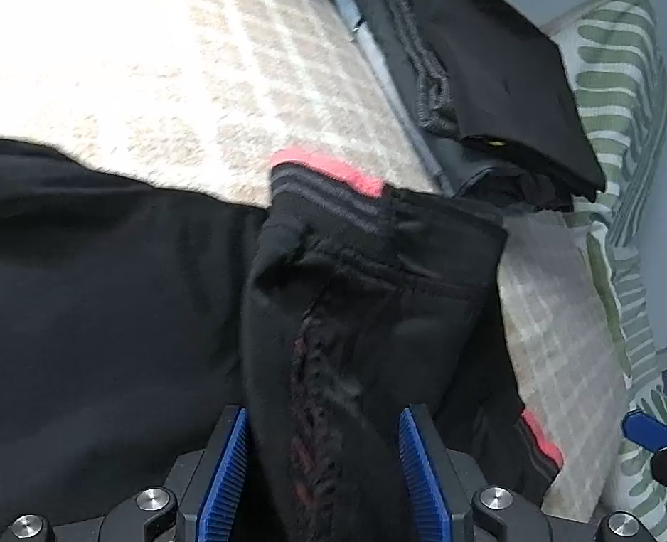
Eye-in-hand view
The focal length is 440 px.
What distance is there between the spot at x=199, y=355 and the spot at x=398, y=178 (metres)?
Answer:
roughly 0.215 m
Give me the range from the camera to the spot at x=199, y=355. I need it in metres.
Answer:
roughly 0.133 m
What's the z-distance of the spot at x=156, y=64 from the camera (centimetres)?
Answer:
roughly 19.9 cm
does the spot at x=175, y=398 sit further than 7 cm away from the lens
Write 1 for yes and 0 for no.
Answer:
1
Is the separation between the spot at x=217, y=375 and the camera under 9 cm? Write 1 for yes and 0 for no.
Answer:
0
